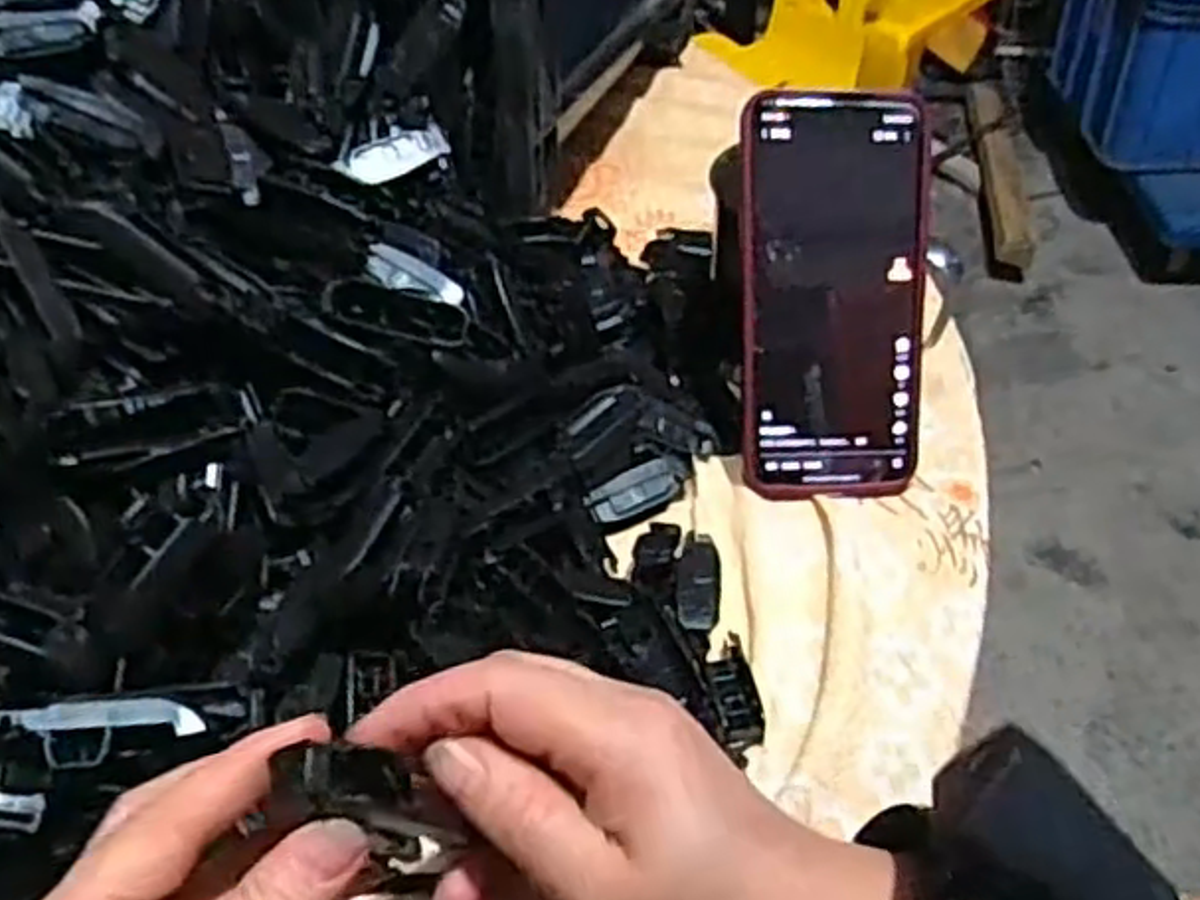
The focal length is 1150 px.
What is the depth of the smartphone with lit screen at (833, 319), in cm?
48.5
